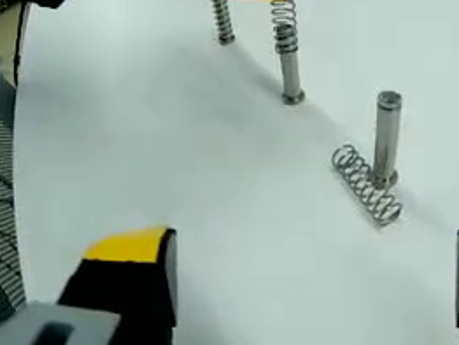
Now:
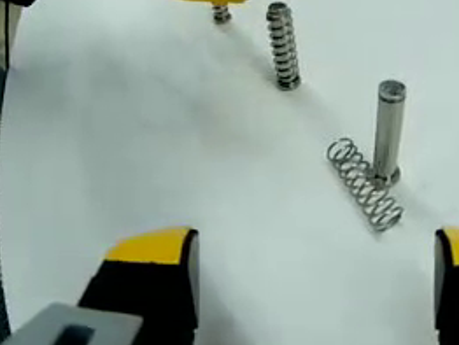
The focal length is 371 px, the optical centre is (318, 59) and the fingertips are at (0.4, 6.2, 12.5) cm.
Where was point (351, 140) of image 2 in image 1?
[353, 147]
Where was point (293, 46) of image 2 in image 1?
[297, 65]
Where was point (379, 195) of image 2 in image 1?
[380, 193]
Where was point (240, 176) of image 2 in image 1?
[250, 180]
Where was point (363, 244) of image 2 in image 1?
[365, 243]
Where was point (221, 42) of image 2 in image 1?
[226, 60]
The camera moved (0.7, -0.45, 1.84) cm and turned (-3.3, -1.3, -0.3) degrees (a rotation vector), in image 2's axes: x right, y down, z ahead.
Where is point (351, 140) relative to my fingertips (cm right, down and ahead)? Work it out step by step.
In image 1: (353, 147)
Lens distortion: small
With the camera's turn undone = (353, 147) rotated by (3.3, 1.3, 0.3) degrees = (361, 125)
Shift in y = 125 - 140 = -15 px
Pixels from centre = 125 - 59 = 66 px
Depth = (focal length × move down - pixels from centre × move ahead) / shift = (371 × (-0.45) - 66 × 1.84) / (-15) = (-166.95 - 121.44) / (-15) = -288.39 / (-15) = 19.2 cm
Right of the camera = (x - centre x) × depth / focal length = (351 - 318) × 19.2 / 371 = 1.7 cm
Down from the camera = (y - centre y) × depth / focal length = (140 - 59) × 19.2 / 371 = 4.2 cm
Offset = (right, down, depth) - fingertips = (1.7, 4.2, 19.2) - (0.4, 6.2, 12.5) = (1.3, -2.0, 6.7) cm
Between the fingers? no
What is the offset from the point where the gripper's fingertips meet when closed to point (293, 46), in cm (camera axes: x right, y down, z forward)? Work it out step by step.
In image 1: (297, 65)
Lens distortion: small
With the camera's turn undone = (297, 65) rotated by (3.3, 1.3, 0.3) degrees = (305, 44)
Shift in x = 305 - 293 = 12 px
Pixels from centre = 305 - 318 = -13 px
Depth = (focal length × move right - pixels from centre × move ahead) / shift = (371 × 0.7 - (-13) × 1.84) / 12 = (259.7 - (-23.92)) / 12 = 283.62 / 12 = 23.6 cm
Right of the camera = (x - centre x) × depth / focal length = (293 - 318) × 23.6 / 371 = -1.6 cm
Down from the camera = (y - centre y) × depth / focal length = (46 - 59) × 23.6 / 371 = -0.8 cm
Offset = (right, down, depth) - fingertips = (-1.6, -0.8, 23.6) - (0.4, 6.2, 12.5) = (-2.0, -7.0, 11.1) cm
Between the fingers? no
